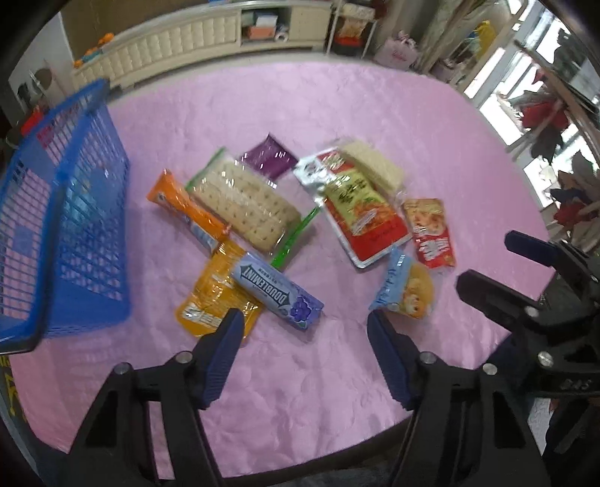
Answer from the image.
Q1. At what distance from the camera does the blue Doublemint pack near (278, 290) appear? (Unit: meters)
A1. 0.177 meters or so.

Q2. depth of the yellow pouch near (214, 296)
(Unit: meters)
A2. I'd say 0.175 meters.

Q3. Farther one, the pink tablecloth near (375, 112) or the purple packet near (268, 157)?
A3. the pink tablecloth

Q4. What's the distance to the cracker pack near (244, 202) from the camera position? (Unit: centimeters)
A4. Close to 19.8 centimeters.

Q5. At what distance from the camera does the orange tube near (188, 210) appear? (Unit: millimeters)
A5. Close to 178 millimeters.

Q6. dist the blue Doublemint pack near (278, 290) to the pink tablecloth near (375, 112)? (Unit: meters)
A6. ~0.289 meters

